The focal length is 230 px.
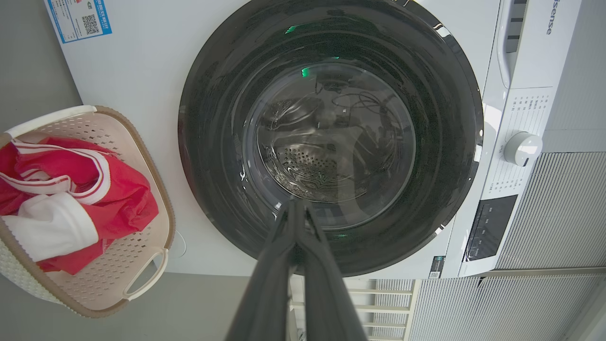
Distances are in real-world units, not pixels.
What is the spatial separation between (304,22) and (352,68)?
0.089m

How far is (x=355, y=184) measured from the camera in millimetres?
401

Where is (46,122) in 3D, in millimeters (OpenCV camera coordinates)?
(-279, -46, 235)

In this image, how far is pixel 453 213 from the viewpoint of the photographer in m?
0.342

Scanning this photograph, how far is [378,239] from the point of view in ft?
1.315

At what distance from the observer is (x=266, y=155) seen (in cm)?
40.4

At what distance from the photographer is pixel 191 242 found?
0.488 metres

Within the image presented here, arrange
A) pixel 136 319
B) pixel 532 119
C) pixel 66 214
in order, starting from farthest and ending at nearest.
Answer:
pixel 136 319
pixel 532 119
pixel 66 214

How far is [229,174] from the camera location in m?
0.379

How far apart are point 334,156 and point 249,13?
9.33 inches

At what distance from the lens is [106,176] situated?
0.295 meters

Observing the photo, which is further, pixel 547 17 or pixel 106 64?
pixel 106 64

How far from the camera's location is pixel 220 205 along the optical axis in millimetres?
392

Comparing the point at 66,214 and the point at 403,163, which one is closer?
the point at 66,214

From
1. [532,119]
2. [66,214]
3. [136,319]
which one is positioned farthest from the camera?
[136,319]

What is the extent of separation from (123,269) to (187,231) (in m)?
0.123

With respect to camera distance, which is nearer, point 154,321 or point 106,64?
point 106,64

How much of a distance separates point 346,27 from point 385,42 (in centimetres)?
5.2

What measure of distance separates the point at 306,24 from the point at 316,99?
0.106m

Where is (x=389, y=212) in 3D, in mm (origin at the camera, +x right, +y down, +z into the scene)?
(146, 80, 388)

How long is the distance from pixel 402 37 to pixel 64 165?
462 mm

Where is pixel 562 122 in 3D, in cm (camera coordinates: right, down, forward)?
(37.9, -6.3, 31.8)

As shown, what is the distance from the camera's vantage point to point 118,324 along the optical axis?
435mm
